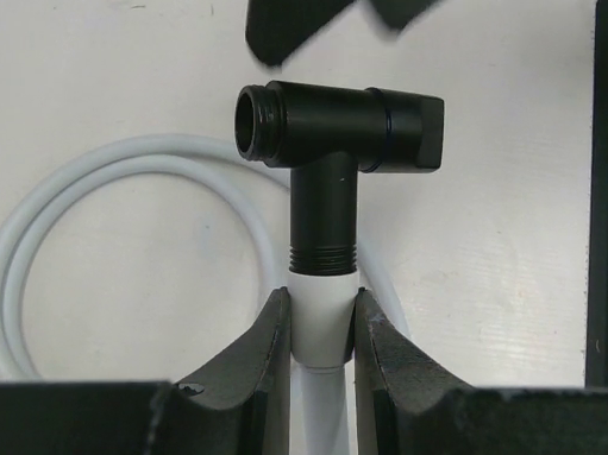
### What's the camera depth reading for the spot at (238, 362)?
3 inches

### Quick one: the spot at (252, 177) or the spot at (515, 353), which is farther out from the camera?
the spot at (252, 177)

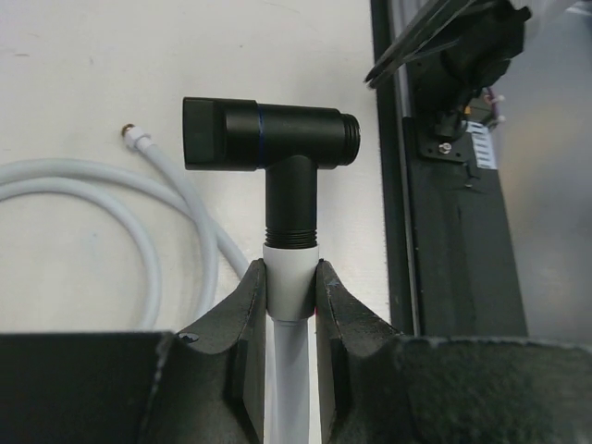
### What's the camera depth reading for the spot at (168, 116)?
16 inches

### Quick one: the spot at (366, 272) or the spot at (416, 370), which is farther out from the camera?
the spot at (366, 272)

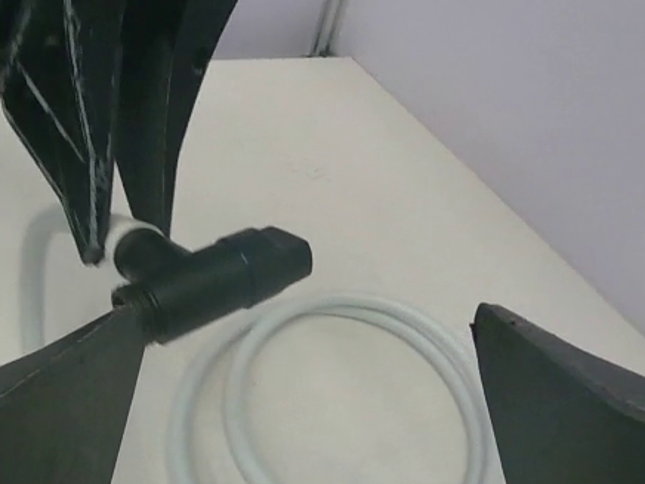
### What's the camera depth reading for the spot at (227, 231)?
22 inches

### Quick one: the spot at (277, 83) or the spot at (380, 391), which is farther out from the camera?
the spot at (277, 83)

